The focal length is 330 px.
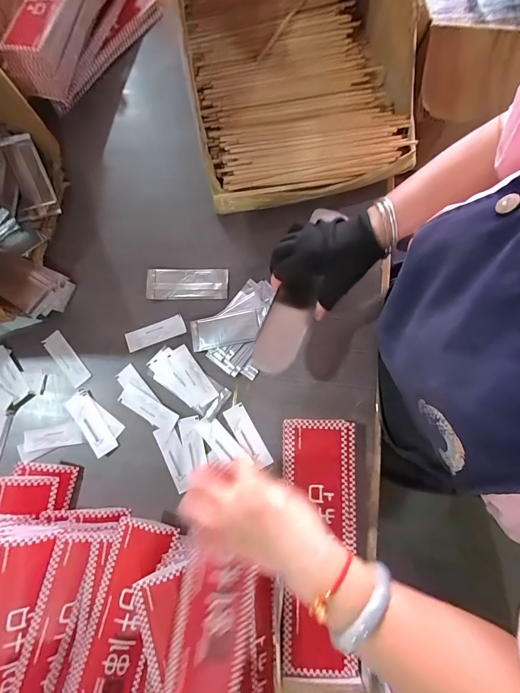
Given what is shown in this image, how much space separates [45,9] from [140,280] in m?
0.46

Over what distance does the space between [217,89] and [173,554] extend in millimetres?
659

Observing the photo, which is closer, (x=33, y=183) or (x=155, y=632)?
(x=155, y=632)

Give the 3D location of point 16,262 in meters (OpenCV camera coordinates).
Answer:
(-0.376, -0.130, 0.509)

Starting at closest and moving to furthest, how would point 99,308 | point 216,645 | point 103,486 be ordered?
point 216,645
point 103,486
point 99,308

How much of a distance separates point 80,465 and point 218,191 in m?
0.44

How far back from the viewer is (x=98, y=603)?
39.4 centimetres

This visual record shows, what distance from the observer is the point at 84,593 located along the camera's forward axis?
39.1 centimetres

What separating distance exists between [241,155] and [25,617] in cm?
62.7

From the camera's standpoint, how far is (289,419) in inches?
17.52

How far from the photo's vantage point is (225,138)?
0.47 metres

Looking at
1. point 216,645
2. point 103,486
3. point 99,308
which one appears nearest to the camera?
point 216,645

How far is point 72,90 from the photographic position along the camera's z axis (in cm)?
56.7

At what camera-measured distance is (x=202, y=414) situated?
18.16 inches

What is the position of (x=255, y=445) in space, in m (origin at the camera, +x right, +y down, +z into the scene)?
(-0.006, 0.136, 0.453)

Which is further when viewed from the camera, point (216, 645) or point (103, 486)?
point (103, 486)

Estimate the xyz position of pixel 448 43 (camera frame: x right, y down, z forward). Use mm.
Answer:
(305, -491, 533)

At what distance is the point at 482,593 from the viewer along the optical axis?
879 millimetres

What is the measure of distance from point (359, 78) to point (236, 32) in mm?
203

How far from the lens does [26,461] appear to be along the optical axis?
461 millimetres

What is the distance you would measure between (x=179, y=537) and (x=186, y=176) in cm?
55.0

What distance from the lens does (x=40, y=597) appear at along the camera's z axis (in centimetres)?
37.1

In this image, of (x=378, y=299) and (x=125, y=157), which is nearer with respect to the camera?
(x=378, y=299)
